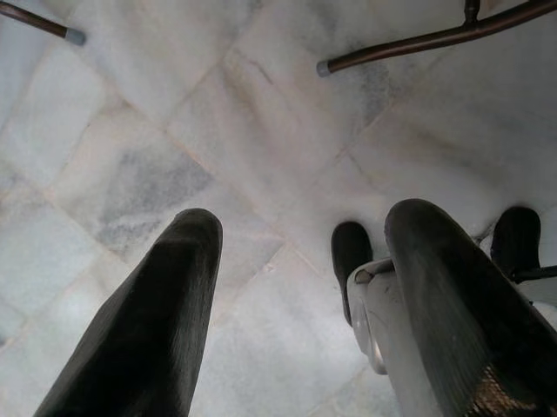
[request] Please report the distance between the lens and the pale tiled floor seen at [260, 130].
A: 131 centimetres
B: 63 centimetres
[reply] B
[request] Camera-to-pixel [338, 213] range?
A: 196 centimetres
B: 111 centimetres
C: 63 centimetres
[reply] C
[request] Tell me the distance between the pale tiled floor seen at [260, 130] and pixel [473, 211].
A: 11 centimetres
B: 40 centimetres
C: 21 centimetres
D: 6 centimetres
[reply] B
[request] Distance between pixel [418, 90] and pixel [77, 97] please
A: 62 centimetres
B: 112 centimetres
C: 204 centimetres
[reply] A
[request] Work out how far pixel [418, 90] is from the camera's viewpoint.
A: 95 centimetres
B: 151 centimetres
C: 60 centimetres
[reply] C
